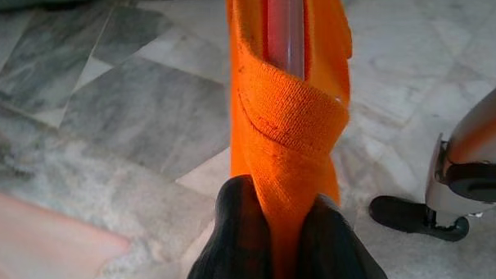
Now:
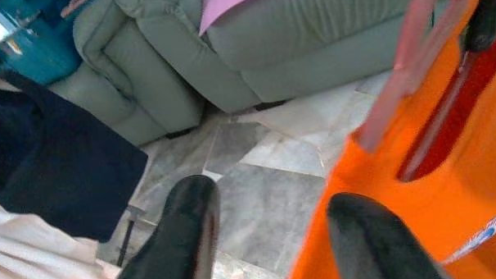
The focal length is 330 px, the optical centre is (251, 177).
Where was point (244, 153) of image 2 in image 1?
[140, 45]
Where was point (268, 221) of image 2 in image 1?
[160, 123]
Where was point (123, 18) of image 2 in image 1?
out of view
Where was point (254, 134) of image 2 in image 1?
[154, 25]
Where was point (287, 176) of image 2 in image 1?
[186, 78]
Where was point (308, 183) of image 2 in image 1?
[207, 88]
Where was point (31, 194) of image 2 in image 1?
out of view
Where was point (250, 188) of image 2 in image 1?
[143, 85]
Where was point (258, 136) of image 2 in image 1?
[159, 29]
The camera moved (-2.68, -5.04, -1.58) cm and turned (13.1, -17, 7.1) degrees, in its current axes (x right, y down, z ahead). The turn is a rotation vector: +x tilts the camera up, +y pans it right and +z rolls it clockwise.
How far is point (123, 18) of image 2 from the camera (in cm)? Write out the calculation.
Match in image 1: out of view, so can't triangulate
Estimated depth ≈ 95.1 cm
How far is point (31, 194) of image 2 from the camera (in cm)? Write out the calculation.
Match in image 1: out of view, so can't triangulate
Estimated depth ≈ 51.8 cm
